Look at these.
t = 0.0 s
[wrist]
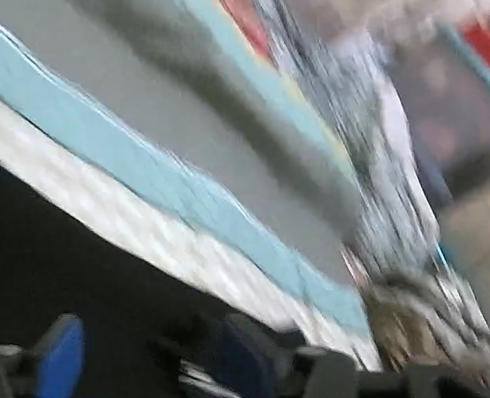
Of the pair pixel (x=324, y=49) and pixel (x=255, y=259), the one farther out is pixel (x=324, y=49).
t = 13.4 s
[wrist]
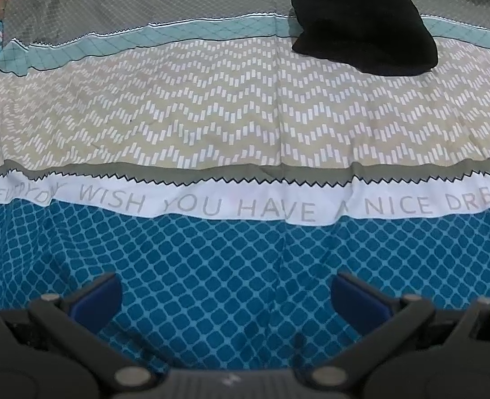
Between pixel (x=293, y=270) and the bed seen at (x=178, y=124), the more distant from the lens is the bed seen at (x=178, y=124).
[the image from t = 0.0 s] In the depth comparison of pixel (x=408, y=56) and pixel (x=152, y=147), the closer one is pixel (x=152, y=147).
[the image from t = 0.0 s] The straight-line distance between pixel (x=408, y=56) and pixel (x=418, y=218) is 57.5 cm.
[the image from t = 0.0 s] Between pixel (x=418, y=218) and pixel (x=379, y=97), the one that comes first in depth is pixel (x=418, y=218).
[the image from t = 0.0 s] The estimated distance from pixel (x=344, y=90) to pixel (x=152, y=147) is 79.0 cm.
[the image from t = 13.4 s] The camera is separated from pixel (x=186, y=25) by 48.9 cm.
